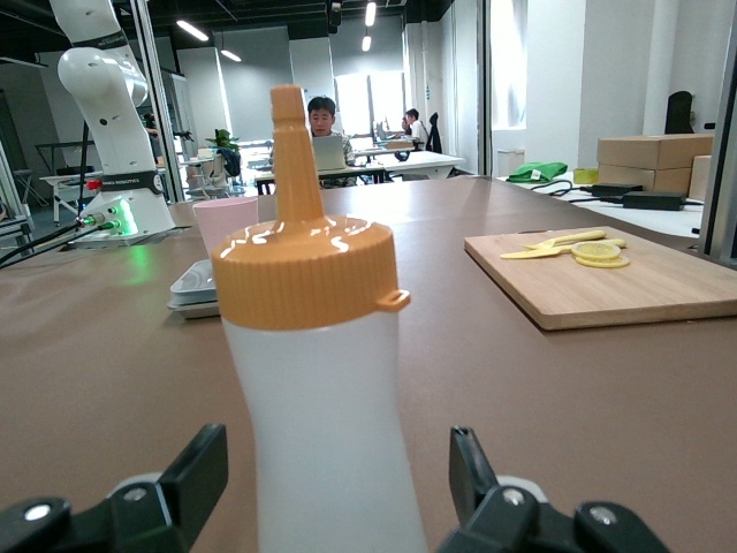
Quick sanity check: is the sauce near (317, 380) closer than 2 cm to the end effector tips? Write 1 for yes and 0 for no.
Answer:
0
